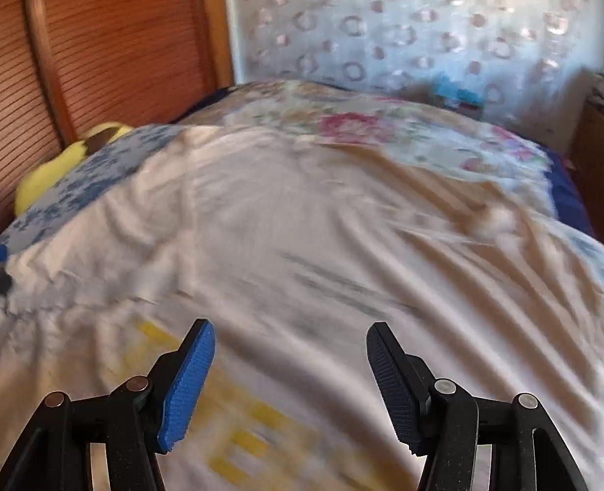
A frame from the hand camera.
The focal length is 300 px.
What is the depth value of the spot at (x=386, y=328)?
[A] 555 mm
[B] 314 mm
[C] 101 mm
[D] 178 mm
C
Estimate how far the spot at (x=96, y=80) lies from the spot at (x=386, y=328) in the physical scene.
[A] 219 mm
[B] 102 mm
[C] 1008 mm
[D] 470 mm
C
Depth to the spot at (x=334, y=467), please.
[A] 213 mm
[B] 112 mm
B
Which is nearer to us in this shot, the spot at (x=246, y=250) or the spot at (x=208, y=160)?
[A] the spot at (x=208, y=160)
[B] the spot at (x=246, y=250)
B
What depth would a depth sensor at the camera report for the spot at (x=468, y=387)?
[A] 134 mm
[B] 255 mm
A
which is nearer, the spot at (x=534, y=273) or the spot at (x=96, y=80)
[A] the spot at (x=96, y=80)
[B] the spot at (x=534, y=273)
B
